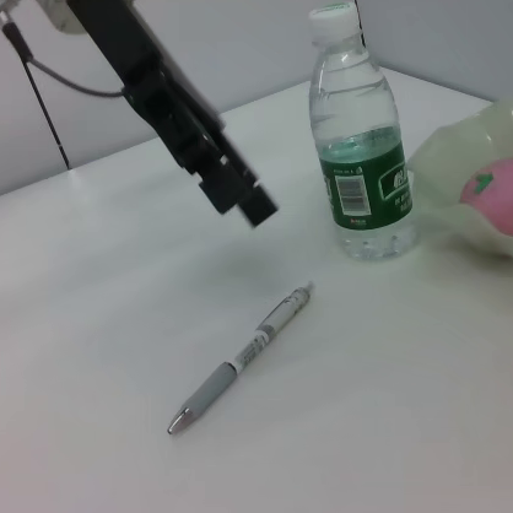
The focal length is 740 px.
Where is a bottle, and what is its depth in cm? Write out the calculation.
Pixel: (355, 127)
Opposite edges: (335, 5), (378, 258)
Span in the image = √((378 - 335)² + (258 - 5)²) = 257 px
Physical span ≈ 17.8 cm
Depth = focal length × physical span / span in the image = 740 × 17.8 / 257 = 51.3 cm
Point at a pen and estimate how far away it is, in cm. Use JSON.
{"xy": [227, 372], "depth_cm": 44.9}
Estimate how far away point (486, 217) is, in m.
0.477
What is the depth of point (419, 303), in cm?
48.2
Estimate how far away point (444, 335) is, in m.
0.449
